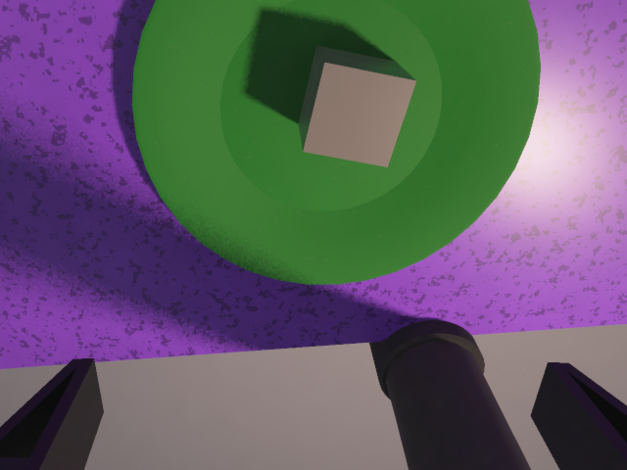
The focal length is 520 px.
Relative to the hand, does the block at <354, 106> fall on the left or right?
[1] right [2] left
1

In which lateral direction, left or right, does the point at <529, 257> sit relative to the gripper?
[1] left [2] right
2

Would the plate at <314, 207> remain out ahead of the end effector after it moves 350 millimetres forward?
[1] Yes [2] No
2

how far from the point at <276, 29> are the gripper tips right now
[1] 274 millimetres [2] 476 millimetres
1

